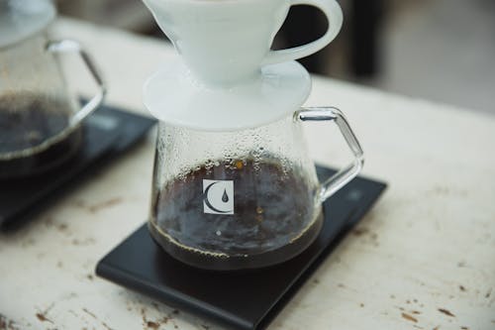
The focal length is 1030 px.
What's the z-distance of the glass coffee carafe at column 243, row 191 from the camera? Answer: 68.3 centimeters.
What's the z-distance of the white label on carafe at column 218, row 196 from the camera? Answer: 67.7 centimeters.
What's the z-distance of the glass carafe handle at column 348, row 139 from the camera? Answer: 70.4 centimeters.
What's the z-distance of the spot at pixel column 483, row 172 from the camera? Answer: 83.7 centimeters.
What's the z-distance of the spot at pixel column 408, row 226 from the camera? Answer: 78.1 centimeters.
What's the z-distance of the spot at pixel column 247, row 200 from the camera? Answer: 68.6 centimeters.
